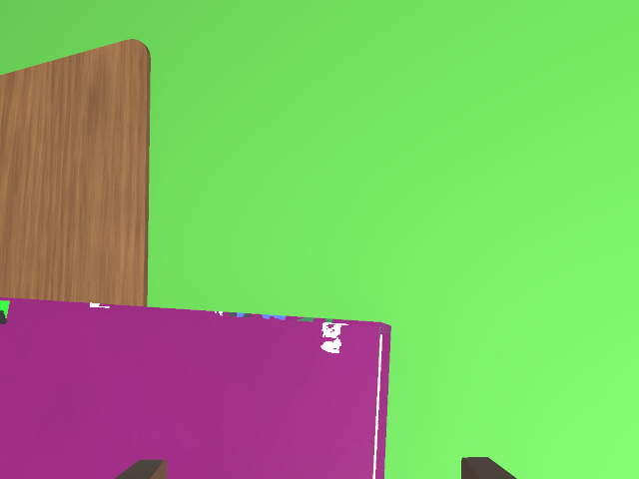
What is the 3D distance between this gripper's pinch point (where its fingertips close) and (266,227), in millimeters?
67

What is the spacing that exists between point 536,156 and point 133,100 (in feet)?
0.417

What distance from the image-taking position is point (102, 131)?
16.5 centimetres

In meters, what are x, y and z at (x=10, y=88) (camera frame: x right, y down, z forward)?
(-0.115, -0.056, 0.182)

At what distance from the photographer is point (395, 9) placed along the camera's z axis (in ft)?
0.478

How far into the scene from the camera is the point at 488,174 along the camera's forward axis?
127 millimetres

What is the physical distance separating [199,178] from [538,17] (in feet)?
0.353

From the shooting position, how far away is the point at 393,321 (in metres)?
0.126

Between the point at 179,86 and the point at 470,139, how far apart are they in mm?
96

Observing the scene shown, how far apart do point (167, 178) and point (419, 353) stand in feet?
0.309

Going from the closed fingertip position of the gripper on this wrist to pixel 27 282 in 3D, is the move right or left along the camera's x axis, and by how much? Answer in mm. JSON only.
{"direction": "left", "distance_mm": 95}

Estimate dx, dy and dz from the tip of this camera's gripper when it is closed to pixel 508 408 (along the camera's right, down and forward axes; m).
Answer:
(0.045, -0.012, 0.008)

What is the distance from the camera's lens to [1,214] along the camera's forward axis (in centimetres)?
16.9

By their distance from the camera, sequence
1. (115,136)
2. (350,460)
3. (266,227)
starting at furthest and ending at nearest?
(115,136) → (266,227) → (350,460)

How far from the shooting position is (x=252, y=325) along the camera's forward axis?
0.380 ft

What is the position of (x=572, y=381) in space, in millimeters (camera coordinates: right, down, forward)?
(58, 33, 112)

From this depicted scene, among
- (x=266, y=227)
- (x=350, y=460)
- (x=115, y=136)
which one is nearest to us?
(x=350, y=460)

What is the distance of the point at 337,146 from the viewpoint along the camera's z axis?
0.141 meters

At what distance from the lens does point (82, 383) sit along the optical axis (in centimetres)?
12.5

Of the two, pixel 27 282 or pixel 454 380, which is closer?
pixel 454 380

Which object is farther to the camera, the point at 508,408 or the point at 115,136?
the point at 115,136

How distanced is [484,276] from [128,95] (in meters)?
0.129

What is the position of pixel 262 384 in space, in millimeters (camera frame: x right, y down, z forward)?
(-13, 33, 112)

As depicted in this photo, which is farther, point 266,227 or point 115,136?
point 115,136

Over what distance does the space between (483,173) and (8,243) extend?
15.5 centimetres

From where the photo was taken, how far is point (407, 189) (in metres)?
0.133
